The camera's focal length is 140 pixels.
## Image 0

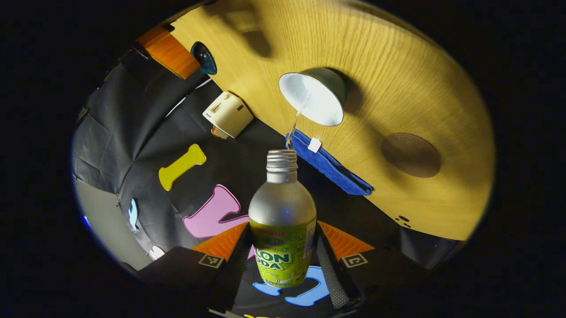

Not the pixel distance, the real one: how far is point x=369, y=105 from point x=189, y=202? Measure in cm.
66.1 centimetres
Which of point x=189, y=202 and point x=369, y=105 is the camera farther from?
point x=189, y=202
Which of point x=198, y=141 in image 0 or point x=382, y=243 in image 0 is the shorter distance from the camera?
point x=382, y=243 in image 0
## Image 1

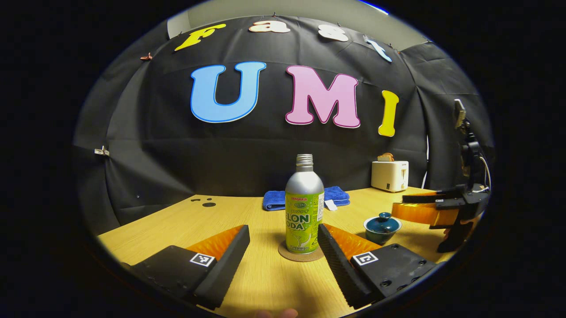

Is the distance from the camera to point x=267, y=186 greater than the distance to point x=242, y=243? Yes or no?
yes
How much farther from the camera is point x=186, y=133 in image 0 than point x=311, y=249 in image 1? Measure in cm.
41.5 centimetres
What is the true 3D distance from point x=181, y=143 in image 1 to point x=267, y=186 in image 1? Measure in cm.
40.2 centimetres
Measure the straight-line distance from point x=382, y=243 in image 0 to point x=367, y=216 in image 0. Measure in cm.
16.3 centimetres
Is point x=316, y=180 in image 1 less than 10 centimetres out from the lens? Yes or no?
no
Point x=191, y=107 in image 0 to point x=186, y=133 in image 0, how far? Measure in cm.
16.0 centimetres
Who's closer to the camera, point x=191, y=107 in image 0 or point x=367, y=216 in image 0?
point x=367, y=216 in image 0
